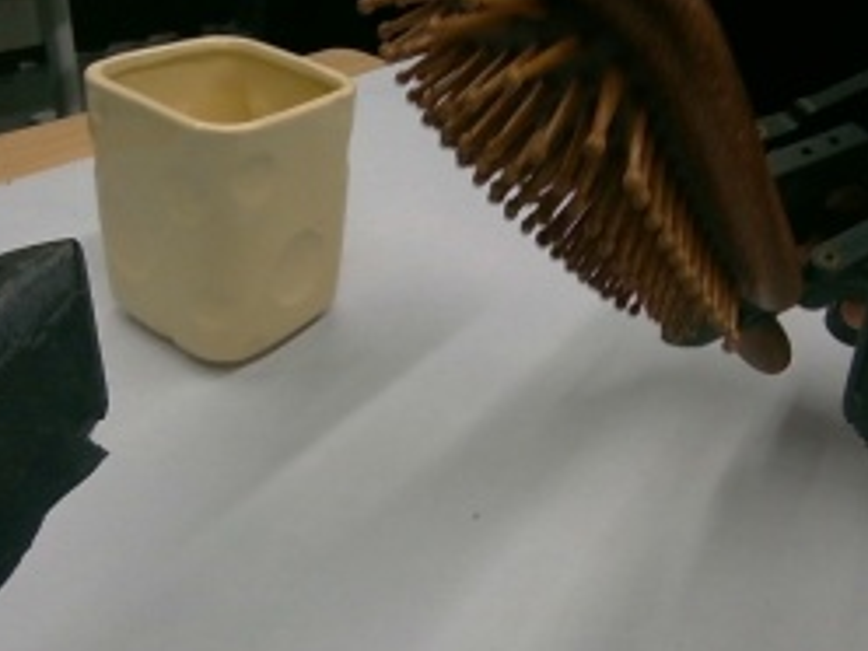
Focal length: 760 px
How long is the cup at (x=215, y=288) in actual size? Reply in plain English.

Roughly 13.9 cm at its longest.

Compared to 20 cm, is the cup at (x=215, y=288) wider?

No

